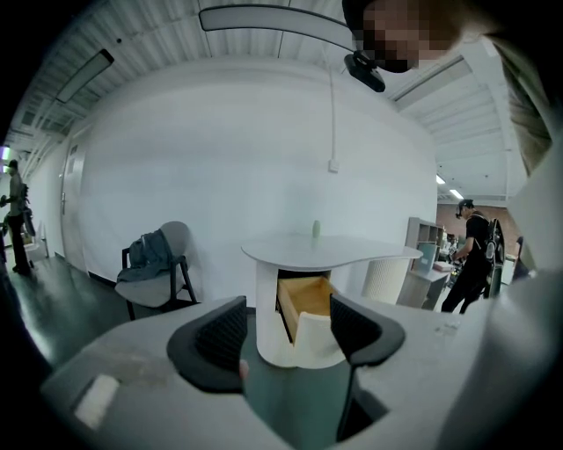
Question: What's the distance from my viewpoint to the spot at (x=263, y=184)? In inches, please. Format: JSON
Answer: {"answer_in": 36.7}

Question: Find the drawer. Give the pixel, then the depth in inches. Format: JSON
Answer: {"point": [308, 302], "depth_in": 20.6}

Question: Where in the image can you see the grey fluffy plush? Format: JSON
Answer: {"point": null}

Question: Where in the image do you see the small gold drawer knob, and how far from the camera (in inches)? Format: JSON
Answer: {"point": null, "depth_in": null}

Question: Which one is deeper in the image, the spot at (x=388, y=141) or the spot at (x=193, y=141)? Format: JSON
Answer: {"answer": "spot at (x=388, y=141)"}

